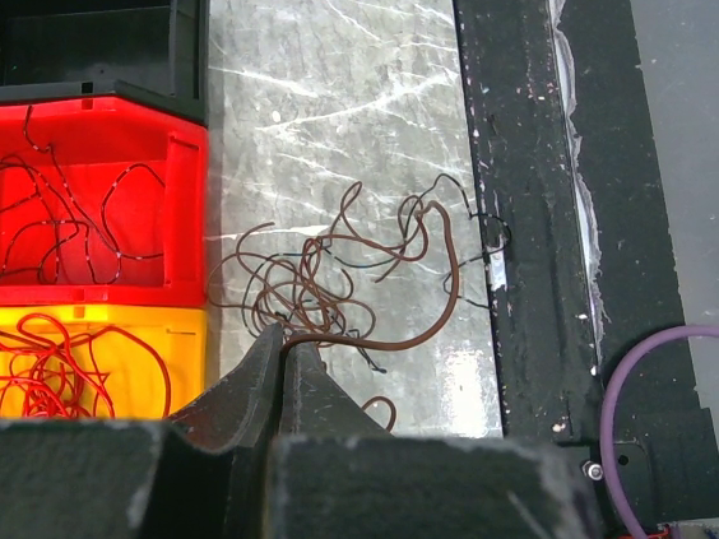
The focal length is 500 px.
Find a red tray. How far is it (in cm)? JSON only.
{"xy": [100, 135], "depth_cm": 31.9}
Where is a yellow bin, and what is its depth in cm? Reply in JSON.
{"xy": [174, 333], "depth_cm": 30.6}
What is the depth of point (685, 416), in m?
0.310
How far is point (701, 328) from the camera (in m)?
0.313
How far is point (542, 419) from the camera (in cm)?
32.1
